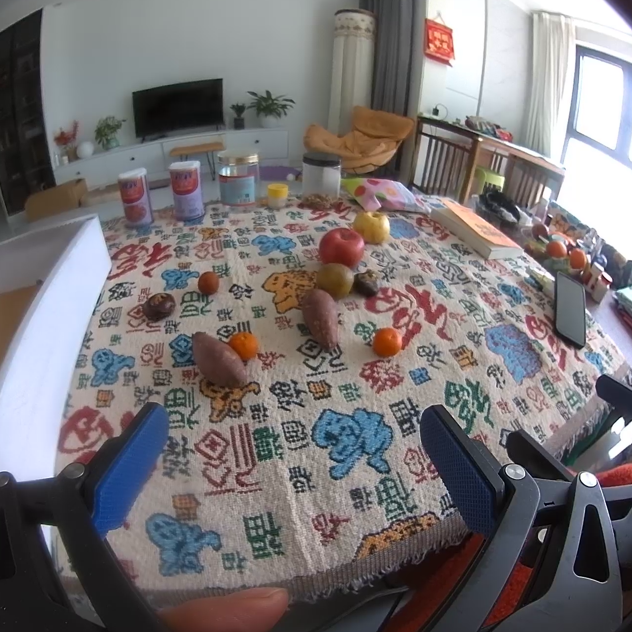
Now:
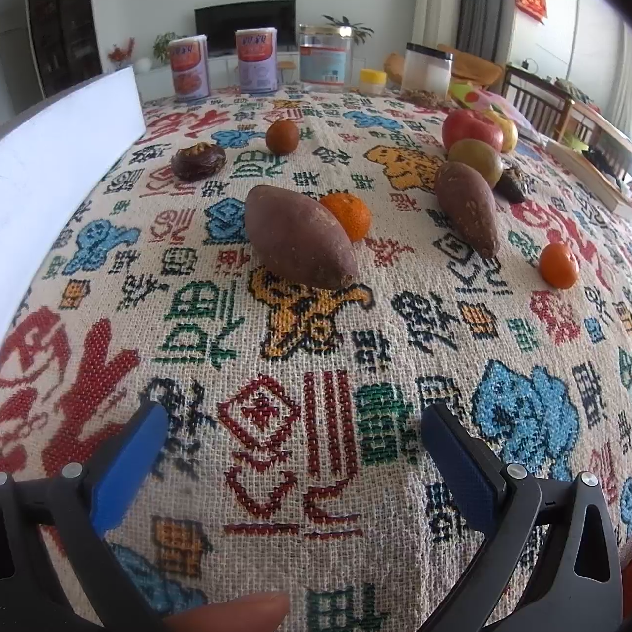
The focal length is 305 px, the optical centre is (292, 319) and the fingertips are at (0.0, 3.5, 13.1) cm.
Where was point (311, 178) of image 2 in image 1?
[227, 314]
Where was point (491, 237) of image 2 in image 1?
[327, 341]
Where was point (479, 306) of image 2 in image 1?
[321, 382]
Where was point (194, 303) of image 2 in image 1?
[175, 400]
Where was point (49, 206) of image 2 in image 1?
[66, 342]
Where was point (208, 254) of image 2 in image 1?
[177, 373]
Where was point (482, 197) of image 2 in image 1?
[323, 317]
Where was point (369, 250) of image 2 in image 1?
[259, 361]
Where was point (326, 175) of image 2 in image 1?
[237, 310]
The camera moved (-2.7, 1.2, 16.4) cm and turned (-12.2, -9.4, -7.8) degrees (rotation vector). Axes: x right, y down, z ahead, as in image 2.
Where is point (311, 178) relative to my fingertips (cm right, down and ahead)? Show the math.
Match in image 1: (227, 314)
Lens distortion: too large to triangulate
Estimated depth ≈ 21.4 cm
Right of the camera ≈ 1.4 cm
Down from the camera ≈ -10.8 cm
From the fingertips = (right, down, depth) - fingertips = (1.4, -10.8, 21.4) - (0.0, 3.5, 13.1) = (1.4, -14.3, 8.3) cm
Between the fingers? no
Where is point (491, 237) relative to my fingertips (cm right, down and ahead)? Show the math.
Match in image 1: (327, 341)
Lens distortion: too large to triangulate
Estimated depth ≈ 14.7 cm
Right of the camera ≈ 11.7 cm
Down from the camera ≈ -4.8 cm
From the fingertips = (right, down, depth) - fingertips = (11.7, -4.8, 14.7) - (0.0, 3.5, 13.1) = (11.7, -8.3, 1.6) cm
Between the fingers? no
